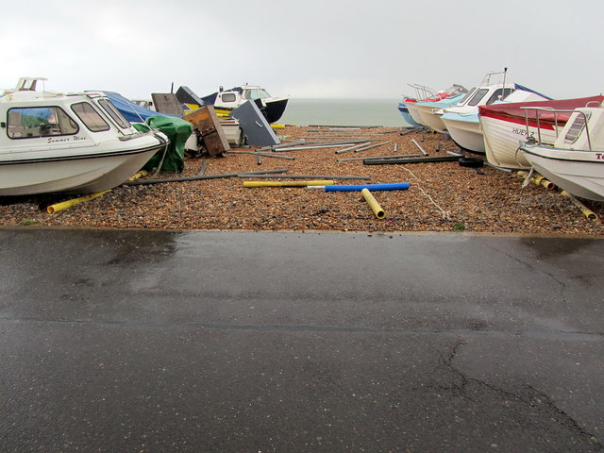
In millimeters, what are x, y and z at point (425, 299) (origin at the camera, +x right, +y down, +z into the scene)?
(1341, 797, 4410)

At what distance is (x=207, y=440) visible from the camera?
263cm

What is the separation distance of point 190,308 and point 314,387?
1774 millimetres

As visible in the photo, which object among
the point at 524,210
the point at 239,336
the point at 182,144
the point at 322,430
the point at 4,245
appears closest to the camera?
the point at 322,430

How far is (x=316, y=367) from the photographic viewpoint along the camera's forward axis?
332 cm

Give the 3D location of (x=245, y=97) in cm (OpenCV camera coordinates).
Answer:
(-372, -855, 2686)

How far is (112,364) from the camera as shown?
3.37 meters

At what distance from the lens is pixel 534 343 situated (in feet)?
11.8

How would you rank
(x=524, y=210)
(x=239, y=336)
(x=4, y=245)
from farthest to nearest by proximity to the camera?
(x=524, y=210)
(x=4, y=245)
(x=239, y=336)

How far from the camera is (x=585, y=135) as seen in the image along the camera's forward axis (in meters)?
7.48

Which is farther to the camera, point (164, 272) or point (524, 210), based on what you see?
point (524, 210)

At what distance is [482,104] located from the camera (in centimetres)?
1603

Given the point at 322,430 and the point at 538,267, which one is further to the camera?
the point at 538,267

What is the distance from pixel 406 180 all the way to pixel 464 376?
7.67 meters

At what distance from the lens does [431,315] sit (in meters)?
4.07

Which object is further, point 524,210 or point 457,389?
point 524,210

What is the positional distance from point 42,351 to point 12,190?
6.01m

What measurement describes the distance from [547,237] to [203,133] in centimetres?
1120

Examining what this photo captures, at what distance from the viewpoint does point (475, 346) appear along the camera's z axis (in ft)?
11.7

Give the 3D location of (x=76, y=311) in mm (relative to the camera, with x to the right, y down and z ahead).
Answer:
(-2350, 892, 4227)

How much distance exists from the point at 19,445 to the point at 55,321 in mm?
1666

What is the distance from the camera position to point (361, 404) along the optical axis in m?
2.92

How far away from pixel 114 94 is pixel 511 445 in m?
14.5
